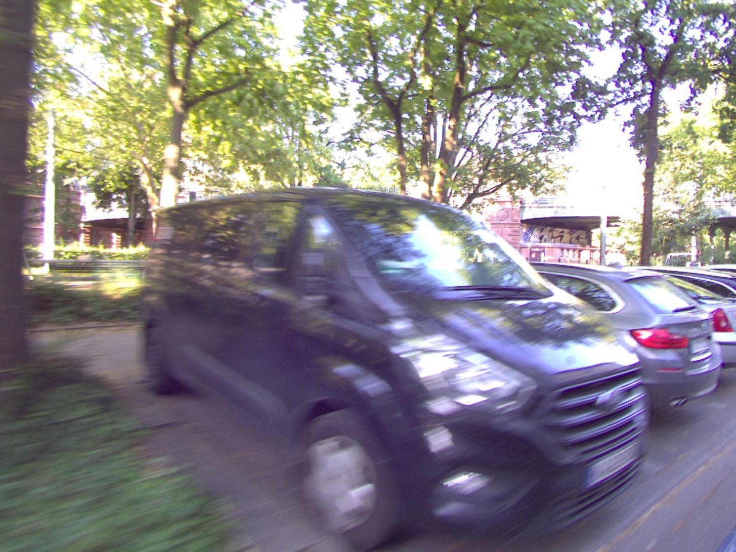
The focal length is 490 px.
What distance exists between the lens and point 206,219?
4276 millimetres

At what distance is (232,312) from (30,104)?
212 cm

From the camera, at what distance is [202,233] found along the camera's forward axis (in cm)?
421

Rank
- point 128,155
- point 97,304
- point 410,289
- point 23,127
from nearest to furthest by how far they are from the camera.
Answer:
point 410,289, point 23,127, point 97,304, point 128,155

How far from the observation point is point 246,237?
3586 mm

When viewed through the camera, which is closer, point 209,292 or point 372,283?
point 372,283

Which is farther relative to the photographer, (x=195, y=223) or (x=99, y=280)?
(x=99, y=280)

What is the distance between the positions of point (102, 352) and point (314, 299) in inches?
201

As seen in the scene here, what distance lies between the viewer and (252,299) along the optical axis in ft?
11.0

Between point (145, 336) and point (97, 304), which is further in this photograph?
point (97, 304)

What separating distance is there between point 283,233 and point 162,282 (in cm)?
197

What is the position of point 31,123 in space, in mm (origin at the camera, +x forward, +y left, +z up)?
(3603, 2482, 1082)

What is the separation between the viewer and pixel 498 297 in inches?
105

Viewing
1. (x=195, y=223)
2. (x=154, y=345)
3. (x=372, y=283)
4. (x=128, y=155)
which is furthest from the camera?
(x=128, y=155)

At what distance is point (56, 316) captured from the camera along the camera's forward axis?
325 inches

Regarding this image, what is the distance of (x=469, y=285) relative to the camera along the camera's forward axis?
279cm

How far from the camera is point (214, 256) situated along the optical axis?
395 cm

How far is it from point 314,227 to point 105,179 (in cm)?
3328

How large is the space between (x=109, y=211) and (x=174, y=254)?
42783 millimetres

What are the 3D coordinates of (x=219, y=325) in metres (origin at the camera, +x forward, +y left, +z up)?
(3.66, 1.11, -0.36)

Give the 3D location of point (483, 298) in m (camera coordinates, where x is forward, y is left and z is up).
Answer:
(2.71, -0.64, -0.12)

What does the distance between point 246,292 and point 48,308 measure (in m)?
6.95

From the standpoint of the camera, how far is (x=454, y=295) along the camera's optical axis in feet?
8.31
